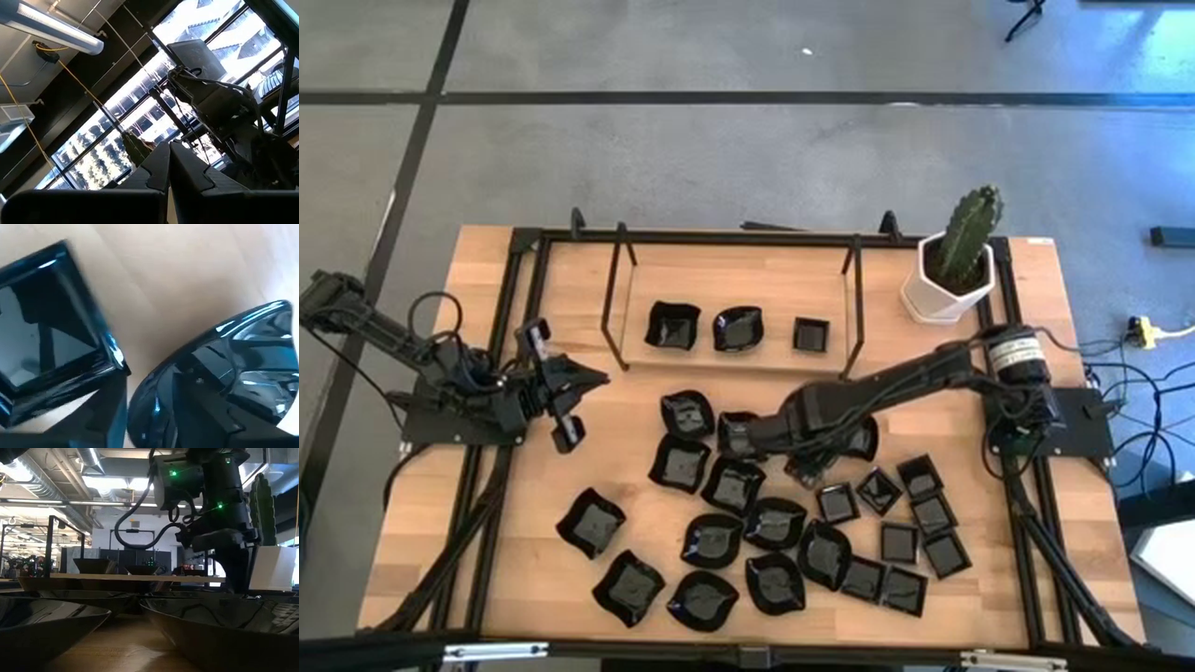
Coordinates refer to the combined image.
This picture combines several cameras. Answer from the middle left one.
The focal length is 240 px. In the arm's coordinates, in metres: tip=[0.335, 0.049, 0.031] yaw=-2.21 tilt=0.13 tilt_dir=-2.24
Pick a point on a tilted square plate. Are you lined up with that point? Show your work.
Tilted square plate: at (14, 364)
Spot straight below the gripper: (152, 385)
Gap right in the image ≈ -0.056 m
Gap up in the image ≈ 0.015 m
Image right, in the arm's axes = (cos(yaw), sin(yaw)) = (cos(-2.21), sin(-2.21)) = (-0.597, -0.803)
Image up, in the arm's axes = (-sin(yaw), cos(yaw)) = (0.803, -0.597)
Move = gap right × image right + gap up × image up = -0.056 × (-0.597, -0.803) + 0.015 × (0.803, -0.597) = (0.045, 0.036) m
New position = tip + move = (0.335, 0.049) + (0.045, 0.036) = (0.380, 0.085) m
Distance to move = √(0.045² + 0.036²) = 0.058 m
Lined up (within 0.02 m)? 0.058 ≥ 0.02, so no
